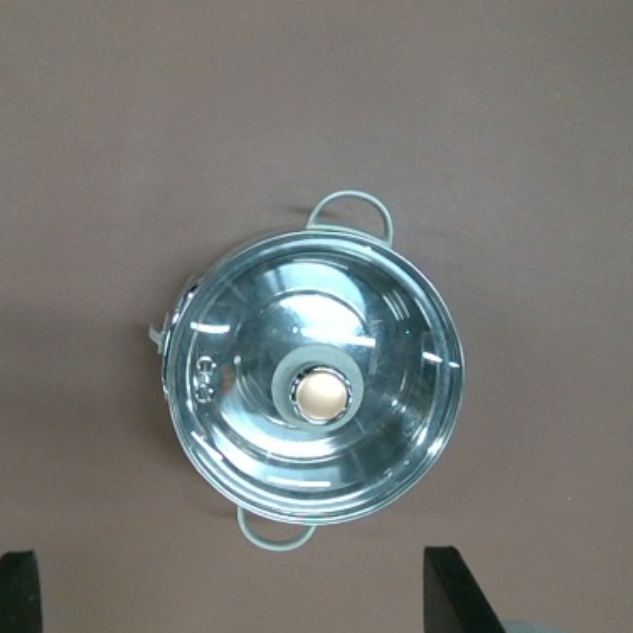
Input: How far to the left or right of where the gripper is pointing is the steel pot seen at (313, 362) in cm? Use a full sentence.
Output: Centering the tool tip on the steel pot seen at (313, 362) calls for a sideways translation of 4 cm to the right.
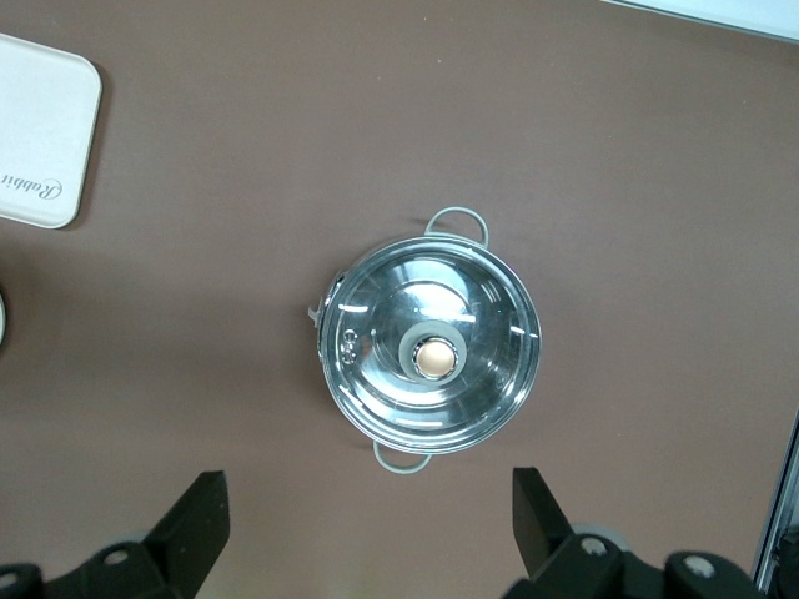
Input: How far to the left or right of where the gripper is pointing is the steel pot seen at (428, 346) in cm? Use a full sentence.
Output: Centering the tool tip on the steel pot seen at (428, 346) calls for a sideways translation of 4 cm to the right.
